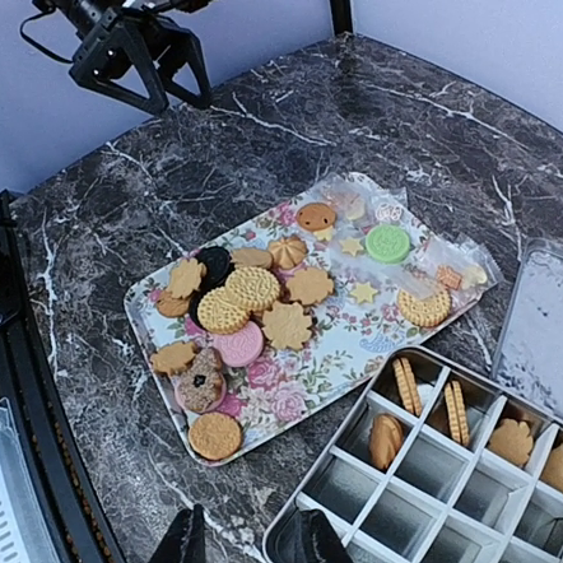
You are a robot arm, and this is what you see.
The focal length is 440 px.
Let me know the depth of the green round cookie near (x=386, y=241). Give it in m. The depth is 0.408 meters.
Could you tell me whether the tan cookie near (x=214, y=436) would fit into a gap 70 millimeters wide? Yes.
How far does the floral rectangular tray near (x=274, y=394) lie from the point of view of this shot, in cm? That's 35.7 centimeters.
